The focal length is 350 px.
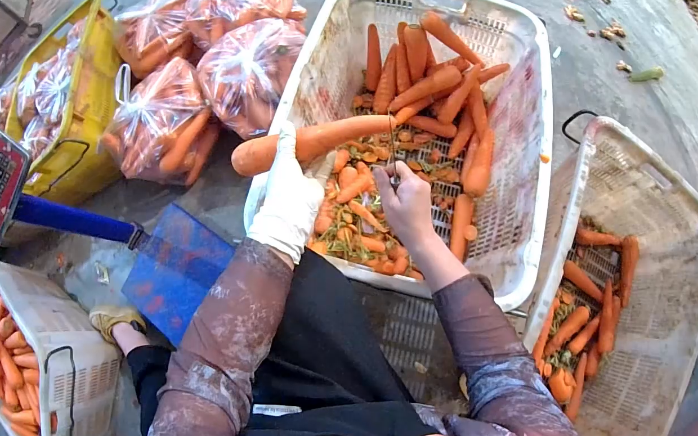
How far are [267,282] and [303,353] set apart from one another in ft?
0.348

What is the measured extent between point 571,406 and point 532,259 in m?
0.554

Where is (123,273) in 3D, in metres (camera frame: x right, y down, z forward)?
(-0.708, 0.151, 0.912)

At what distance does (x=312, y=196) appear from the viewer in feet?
1.325

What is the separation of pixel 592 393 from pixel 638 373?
0.533ft

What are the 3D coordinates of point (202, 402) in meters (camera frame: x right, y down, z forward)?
(-0.134, 0.165, 0.263)

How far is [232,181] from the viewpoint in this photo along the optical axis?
3.058 ft

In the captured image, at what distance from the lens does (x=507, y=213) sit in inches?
25.22

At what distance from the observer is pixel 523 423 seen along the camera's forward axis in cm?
23.8

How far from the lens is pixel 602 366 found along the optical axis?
686 millimetres

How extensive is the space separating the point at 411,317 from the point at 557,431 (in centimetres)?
60.8

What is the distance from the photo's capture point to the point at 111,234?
2.457 feet

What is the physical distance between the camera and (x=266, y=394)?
1.284 ft

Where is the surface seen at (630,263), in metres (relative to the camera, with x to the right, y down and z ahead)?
(0.791, 0.092, 0.729)

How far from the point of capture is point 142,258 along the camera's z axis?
823mm

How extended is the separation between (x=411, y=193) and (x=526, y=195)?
253mm

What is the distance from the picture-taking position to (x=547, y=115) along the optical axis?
0.541 metres

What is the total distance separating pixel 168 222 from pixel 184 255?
10.7 cm
